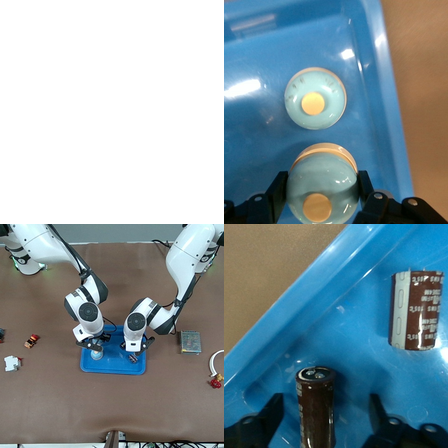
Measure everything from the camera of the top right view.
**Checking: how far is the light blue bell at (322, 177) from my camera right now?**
5.0 in

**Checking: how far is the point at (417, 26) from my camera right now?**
7.5 in

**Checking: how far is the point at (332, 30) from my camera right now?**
7.3 in

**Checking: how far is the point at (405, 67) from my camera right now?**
7.8 in

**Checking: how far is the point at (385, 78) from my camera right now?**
6.5 in

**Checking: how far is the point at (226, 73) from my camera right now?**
7.5 in

